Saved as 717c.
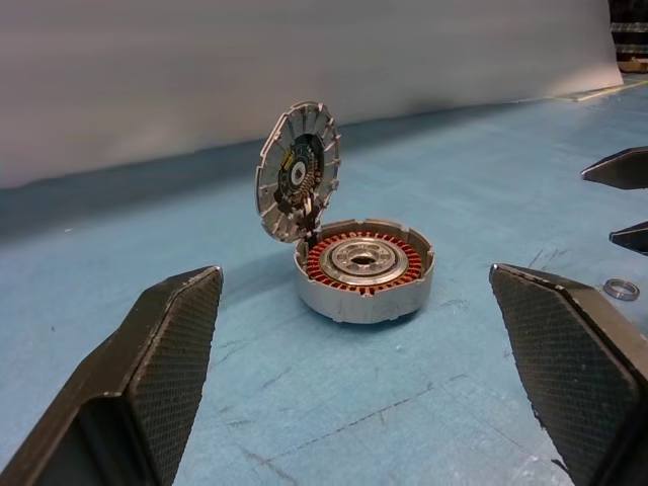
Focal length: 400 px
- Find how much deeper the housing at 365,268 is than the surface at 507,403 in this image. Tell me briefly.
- It's 2.3 in farther away.
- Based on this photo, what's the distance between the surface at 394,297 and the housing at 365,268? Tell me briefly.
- Roughly 1.2 in.
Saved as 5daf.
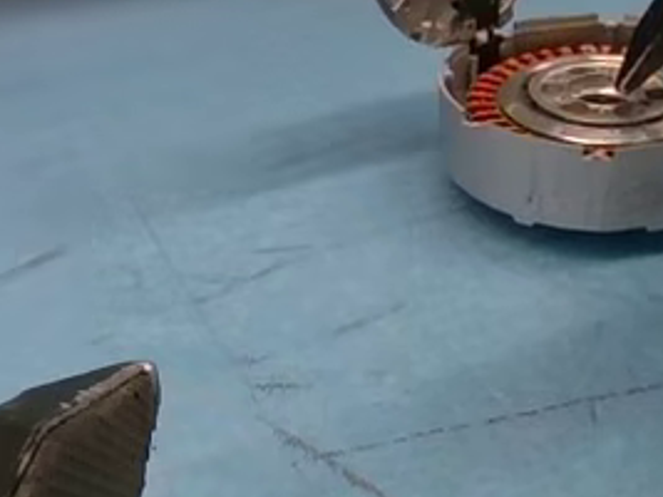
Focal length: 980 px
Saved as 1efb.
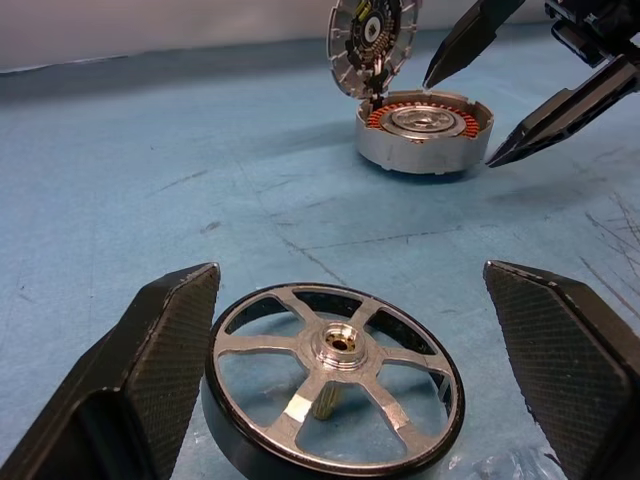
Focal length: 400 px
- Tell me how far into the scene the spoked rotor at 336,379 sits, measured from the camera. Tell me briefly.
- Close to 4.6 in.
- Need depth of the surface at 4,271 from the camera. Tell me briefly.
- 7.9 in.
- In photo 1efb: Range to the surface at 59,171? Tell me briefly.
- Maybe 11.2 in.
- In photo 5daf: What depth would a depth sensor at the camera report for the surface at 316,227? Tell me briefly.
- About 11.0 in from the camera.
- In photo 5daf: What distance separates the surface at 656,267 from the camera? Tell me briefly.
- Roughly 10.0 in.
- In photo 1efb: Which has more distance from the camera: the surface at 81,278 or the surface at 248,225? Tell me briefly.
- Farther: the surface at 248,225
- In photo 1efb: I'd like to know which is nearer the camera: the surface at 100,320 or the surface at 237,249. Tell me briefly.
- The surface at 100,320, by the look of it.
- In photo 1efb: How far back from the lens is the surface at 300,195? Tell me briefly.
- About 10.1 in.
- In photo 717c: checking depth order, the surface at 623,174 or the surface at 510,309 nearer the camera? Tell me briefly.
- That's the surface at 510,309.
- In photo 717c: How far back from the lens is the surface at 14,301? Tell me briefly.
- It's roughly 11.0 in from the lens.
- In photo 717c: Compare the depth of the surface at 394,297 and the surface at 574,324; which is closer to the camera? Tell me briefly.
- The surface at 574,324 is nearer.
